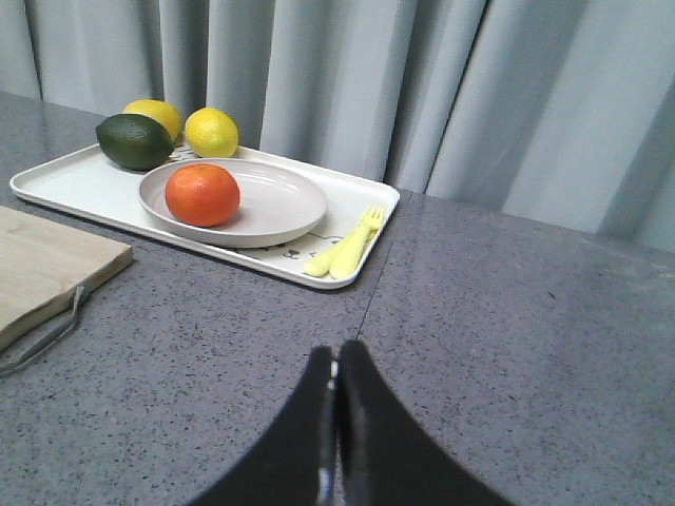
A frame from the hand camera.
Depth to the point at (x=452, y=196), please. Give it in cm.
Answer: 72.9
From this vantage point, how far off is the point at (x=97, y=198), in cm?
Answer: 56.1
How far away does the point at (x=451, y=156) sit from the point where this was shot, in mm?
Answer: 697
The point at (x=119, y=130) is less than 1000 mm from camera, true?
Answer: Yes.
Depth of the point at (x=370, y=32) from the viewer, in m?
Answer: 0.655
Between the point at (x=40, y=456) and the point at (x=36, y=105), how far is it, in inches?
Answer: 26.1
